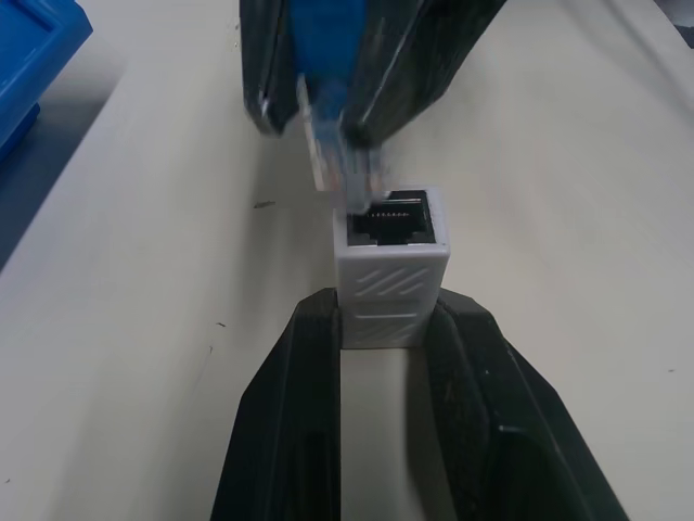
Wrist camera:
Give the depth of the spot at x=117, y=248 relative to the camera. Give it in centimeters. 12 centimeters
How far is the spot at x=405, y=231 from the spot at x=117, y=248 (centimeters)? 9 centimeters
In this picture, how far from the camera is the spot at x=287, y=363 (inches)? 3 inches
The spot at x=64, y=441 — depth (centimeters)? 9 centimeters
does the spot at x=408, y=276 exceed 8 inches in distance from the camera no
